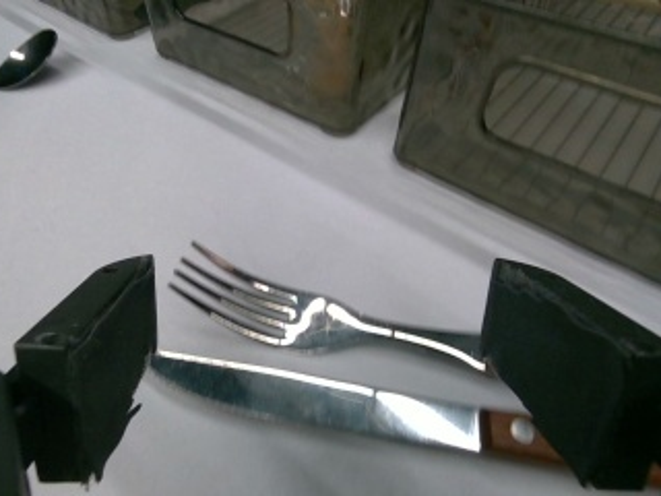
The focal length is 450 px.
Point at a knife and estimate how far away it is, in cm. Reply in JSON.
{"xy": [267, 393], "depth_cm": 14.1}
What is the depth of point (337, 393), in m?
0.140
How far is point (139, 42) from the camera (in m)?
0.299
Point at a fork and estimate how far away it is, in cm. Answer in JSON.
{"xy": [288, 317], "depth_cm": 15.9}
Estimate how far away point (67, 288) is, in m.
0.171
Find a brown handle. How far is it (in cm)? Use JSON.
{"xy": [513, 439], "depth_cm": 12.3}
